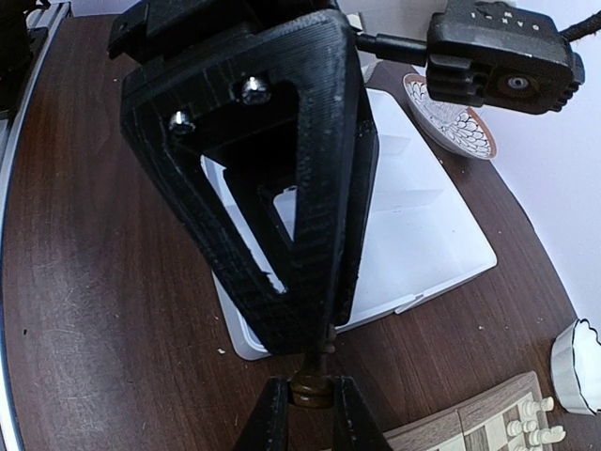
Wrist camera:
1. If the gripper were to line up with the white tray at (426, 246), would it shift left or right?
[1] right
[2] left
1
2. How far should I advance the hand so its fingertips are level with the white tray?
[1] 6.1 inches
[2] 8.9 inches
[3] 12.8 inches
2
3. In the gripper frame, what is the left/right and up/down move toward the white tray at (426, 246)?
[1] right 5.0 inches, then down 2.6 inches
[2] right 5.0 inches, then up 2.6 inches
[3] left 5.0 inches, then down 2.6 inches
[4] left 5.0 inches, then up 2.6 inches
1
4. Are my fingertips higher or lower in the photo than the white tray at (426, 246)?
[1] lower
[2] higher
1
